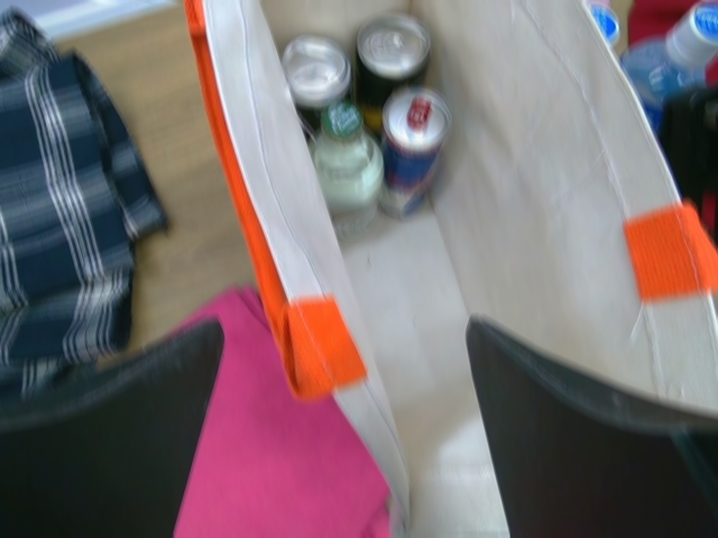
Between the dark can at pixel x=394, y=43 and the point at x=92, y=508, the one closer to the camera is the point at x=92, y=508.
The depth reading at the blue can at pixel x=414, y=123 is 32 centimeters.
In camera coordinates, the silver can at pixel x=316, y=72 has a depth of 31 centimeters.
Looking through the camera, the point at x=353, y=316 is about 23 centimeters away.
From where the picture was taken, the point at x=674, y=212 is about 19 centimeters away.
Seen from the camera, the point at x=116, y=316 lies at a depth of 39 centimeters.
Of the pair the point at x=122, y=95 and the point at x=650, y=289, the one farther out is the point at x=122, y=95.
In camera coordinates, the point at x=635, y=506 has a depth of 6 centimeters.
